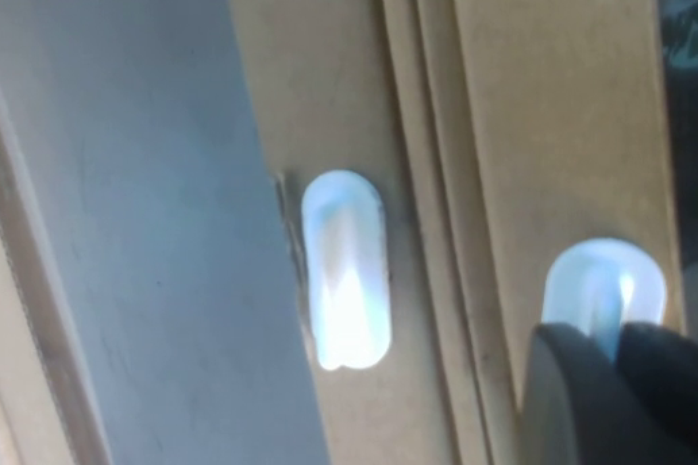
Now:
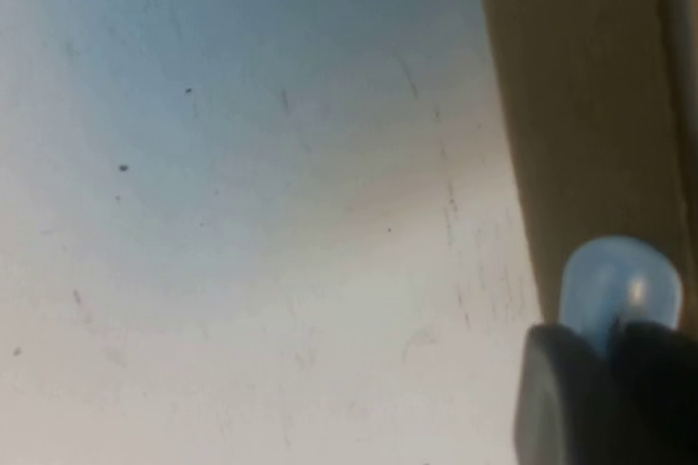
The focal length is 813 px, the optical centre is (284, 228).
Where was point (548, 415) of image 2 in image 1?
on the gripper
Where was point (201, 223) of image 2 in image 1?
out of view
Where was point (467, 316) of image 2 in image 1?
out of view
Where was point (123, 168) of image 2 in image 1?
out of view
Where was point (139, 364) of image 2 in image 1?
out of view
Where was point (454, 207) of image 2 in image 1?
out of view
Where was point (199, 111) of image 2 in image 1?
out of view
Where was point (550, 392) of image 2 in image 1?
on the gripper
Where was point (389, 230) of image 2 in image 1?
out of view
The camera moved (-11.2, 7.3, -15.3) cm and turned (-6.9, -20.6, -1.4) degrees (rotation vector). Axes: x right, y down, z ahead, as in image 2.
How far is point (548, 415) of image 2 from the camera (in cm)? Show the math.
Same point in image 1: it moves with the camera, so can't triangulate
Estimated depth ≈ 10.0 cm
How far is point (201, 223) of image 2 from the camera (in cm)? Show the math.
Same point in image 1: out of view, so can't triangulate
Estimated depth ≈ 29.5 cm
